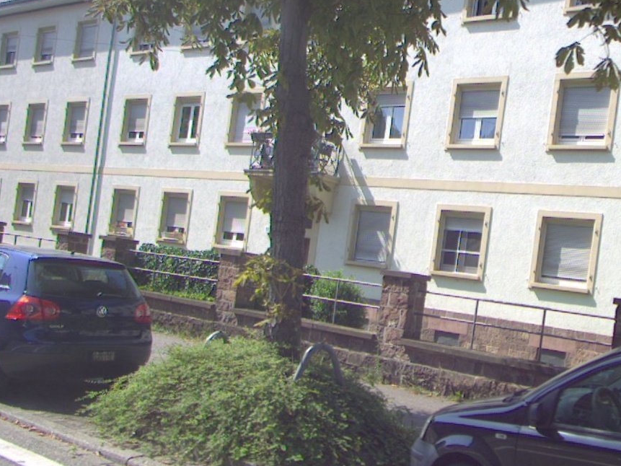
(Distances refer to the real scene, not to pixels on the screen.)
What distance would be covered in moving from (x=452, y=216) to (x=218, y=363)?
11579mm

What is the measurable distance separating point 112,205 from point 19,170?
6461mm

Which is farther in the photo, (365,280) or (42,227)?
(42,227)

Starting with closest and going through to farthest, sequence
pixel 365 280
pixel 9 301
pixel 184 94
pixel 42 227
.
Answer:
pixel 9 301
pixel 365 280
pixel 184 94
pixel 42 227

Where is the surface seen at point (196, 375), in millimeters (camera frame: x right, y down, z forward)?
(-949, 1185, 6331)

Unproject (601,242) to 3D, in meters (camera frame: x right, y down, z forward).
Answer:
(6.16, 0.15, 14.35)

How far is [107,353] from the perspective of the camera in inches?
315

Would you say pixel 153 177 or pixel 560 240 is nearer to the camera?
pixel 560 240

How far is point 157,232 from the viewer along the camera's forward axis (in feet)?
80.7

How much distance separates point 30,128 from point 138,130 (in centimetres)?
699

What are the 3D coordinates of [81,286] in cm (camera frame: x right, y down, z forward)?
(-231, 56, 795)

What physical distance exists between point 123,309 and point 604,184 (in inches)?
414

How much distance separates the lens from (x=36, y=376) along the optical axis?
7.60m

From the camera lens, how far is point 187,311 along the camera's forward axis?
13632 millimetres

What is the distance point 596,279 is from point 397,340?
6.23m

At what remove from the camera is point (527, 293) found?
15366 millimetres

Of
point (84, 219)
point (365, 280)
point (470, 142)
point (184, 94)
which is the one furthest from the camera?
point (84, 219)

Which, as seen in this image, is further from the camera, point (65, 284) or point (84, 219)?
point (84, 219)

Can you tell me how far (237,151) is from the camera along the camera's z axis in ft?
73.7

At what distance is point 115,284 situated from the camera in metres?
8.63

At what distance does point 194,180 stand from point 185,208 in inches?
39.0

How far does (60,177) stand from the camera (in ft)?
94.7

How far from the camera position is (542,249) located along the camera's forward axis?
15.4 m
